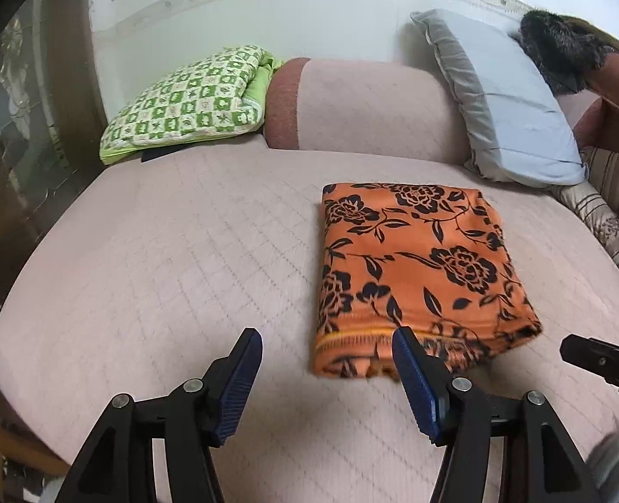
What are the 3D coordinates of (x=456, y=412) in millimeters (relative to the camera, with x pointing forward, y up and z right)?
(58, -46, 41)

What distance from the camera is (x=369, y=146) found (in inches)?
21.49

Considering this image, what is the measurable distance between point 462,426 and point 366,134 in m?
0.58

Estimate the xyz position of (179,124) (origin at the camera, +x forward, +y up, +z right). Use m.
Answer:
(0.568, 0.317, -0.333)

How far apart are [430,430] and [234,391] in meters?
0.06

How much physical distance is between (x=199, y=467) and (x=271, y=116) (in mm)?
663

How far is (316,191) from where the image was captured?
44.1 centimetres

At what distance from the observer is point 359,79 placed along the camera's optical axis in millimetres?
519

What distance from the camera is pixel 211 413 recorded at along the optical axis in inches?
2.50

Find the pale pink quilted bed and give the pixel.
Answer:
(170, 261)

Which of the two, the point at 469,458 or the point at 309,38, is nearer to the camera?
the point at 469,458

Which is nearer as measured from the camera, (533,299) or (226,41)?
(533,299)

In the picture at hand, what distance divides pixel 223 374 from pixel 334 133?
566 millimetres

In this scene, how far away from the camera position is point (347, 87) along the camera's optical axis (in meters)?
0.53

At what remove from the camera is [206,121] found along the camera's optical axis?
0.56 m

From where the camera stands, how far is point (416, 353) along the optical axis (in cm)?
8.7

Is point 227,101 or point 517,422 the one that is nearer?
point 517,422

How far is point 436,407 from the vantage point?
6.1cm
